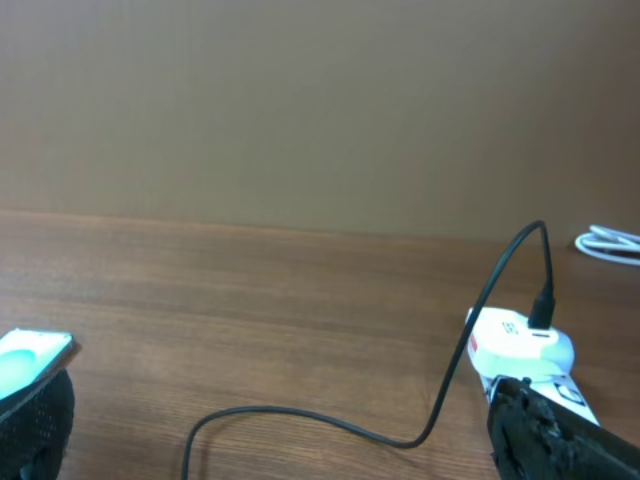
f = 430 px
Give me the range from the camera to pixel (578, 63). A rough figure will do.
About 538mm
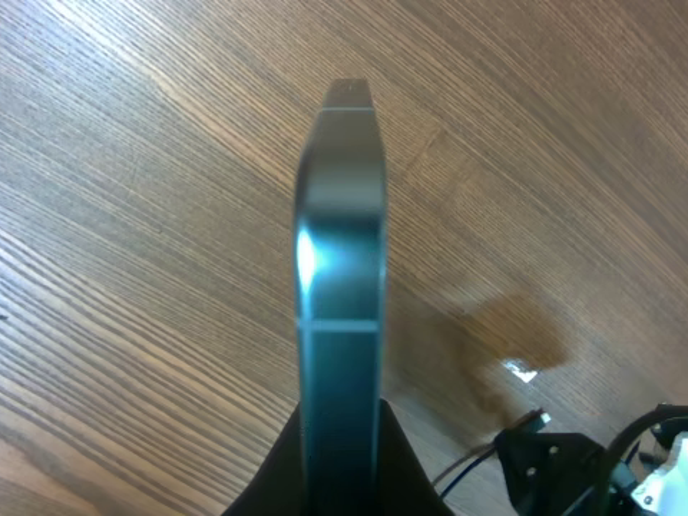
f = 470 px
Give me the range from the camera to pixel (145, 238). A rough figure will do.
About 300mm
